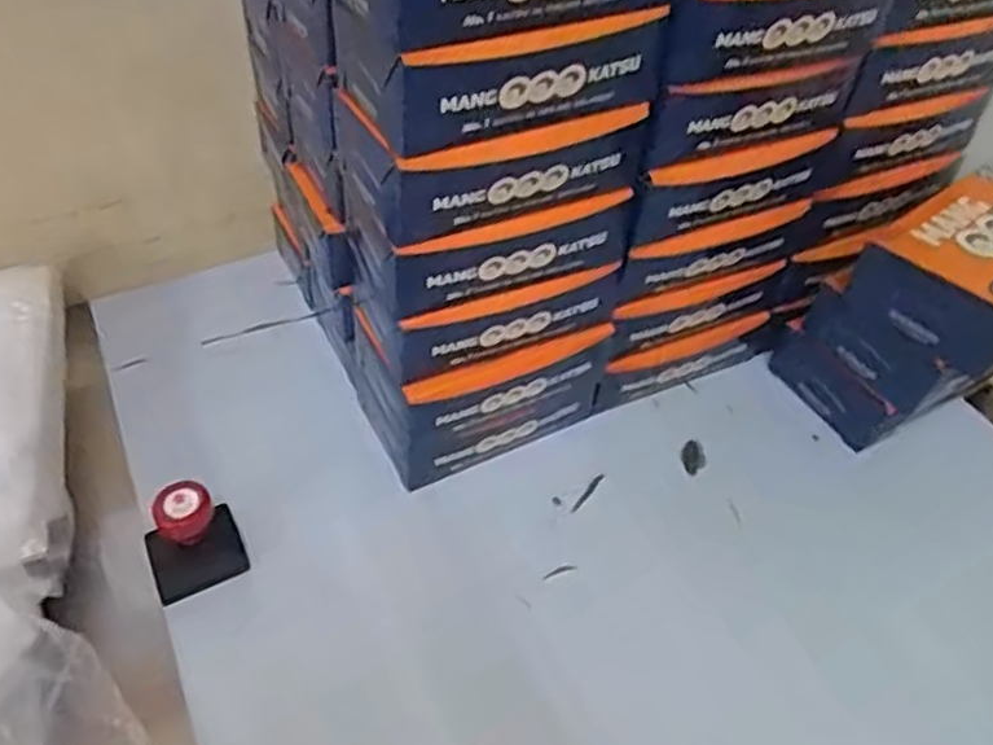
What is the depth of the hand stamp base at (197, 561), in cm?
63.4
